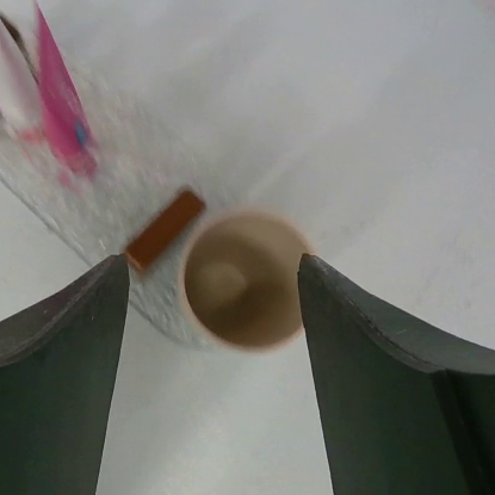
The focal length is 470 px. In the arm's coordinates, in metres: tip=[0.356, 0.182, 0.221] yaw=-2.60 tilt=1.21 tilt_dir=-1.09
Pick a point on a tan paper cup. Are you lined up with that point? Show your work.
Tan paper cup: at (239, 271)
Going straight down, the gripper lands at: (181, 305)
Gap right in the image ≈ 0.049 m
Gap up in the image ≈ 0.036 m
Image right, in the arm's axes = (cos(yaw), sin(yaw)) = (cos(-2.60), sin(-2.60)) = (-0.857, -0.516)
Image up, in the arm's axes = (-sin(yaw), cos(yaw)) = (0.516, -0.857)
Move = gap right × image right + gap up × image up = 0.049 × (-0.857, -0.516) + 0.036 × (0.516, -0.857) = (-0.023, -0.056) m
Goal = tip + move = (0.356, 0.182) + (-0.023, -0.056) = (0.333, 0.126) m
Length of the move = √((-0.023)² + (-0.056)²) = 0.061 m
Lined up (within 0.02 m)? 0.061 ≥ 0.02, so no
